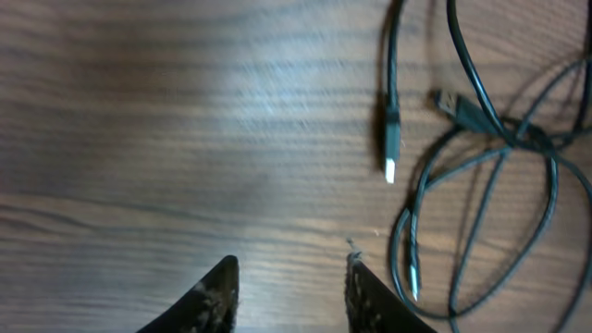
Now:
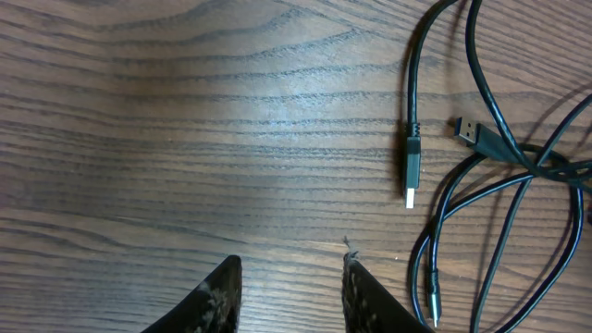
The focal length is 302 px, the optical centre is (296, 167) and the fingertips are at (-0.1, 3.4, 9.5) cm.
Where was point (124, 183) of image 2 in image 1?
[89, 161]
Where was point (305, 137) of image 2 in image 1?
[282, 109]
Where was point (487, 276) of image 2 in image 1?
[466, 250]
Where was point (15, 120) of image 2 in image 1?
out of view
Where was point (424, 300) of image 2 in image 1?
[404, 275]
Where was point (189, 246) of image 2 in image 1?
[160, 225]
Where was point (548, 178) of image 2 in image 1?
[525, 151]
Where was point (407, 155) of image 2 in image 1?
[387, 130]
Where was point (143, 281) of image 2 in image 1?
[113, 264]
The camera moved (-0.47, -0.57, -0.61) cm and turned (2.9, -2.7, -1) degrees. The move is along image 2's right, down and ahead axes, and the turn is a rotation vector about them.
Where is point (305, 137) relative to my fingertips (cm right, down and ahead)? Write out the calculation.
In image 1: (282, 109)
Lens distortion: small
With the camera's turn undone = (282, 109) rotated by (-2.9, 2.7, 1) degrees = (297, 125)
Shift in y = 125 - 137 = -12 px
Pixels from centre = 125 - 167 = -42 px
Depth = (focal length * move down - pixels from centre * move ahead) / shift = (302 * (-0.57) - (-42) * (-0.61)) / (-12) = (-172.14 - 25.62) / (-12) = -197.76 / (-12) = 16.5 cm
Right of the camera = (x - centre x) * depth / focal length = (305 - 296) * 16.5 / 302 = 0.5 cm
Down from the camera = (y - centre y) * depth / focal length = (137 - 167) * 16.5 / 302 = -1.6 cm
From the fingertips = (right, down, depth) - fingertips = (0.5, -1.6, 16.5) - (-0.1, 3.4, 9.5) = (0.6, -5.0, 7.0) cm
Between the fingers? no
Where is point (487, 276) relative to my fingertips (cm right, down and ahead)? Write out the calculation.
In image 1: (466, 250)
Lens distortion: small
With the camera's turn undone = (466, 250) rotated by (-2.9, 2.7, 1) degrees = (487, 273)
Shift in y = 273 - 276 = -3 px, too small to triangulate
Depth: about 21.2 cm
Right of the camera: about 13.6 cm
Down from the camera: about 7.7 cm
From the fingertips = (right, down, depth) - fingertips = (13.6, 7.7, 21.2) - (-0.1, 3.4, 9.5) = (13.7, 4.3, 11.7) cm
Between the fingers? no
